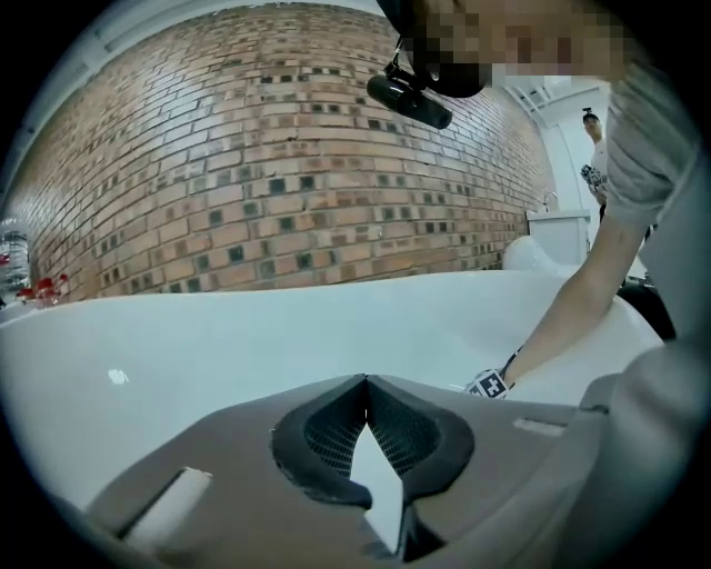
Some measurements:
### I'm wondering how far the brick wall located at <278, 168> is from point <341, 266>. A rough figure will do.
36 centimeters

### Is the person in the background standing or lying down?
The person in the background is standing.

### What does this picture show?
It shows a wide-angle view from a gripper over a white basin-like surface, with a person leaning in beside it and a brick wall behind.

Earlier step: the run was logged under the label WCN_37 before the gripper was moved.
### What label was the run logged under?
The run was logged under the label WCN_37.

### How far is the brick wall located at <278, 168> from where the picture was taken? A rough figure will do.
42 centimeters

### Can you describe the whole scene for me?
A gripper with two dark, mesh-textured fingers is held over a smooth white basin or tub, with a brick wall behind it. A person with a blurred face and a device on a head strap leans in from the right, with a black-and-white marker at the wrist. Another person stands in the background on the right, and some clear and red items sit at the far left.

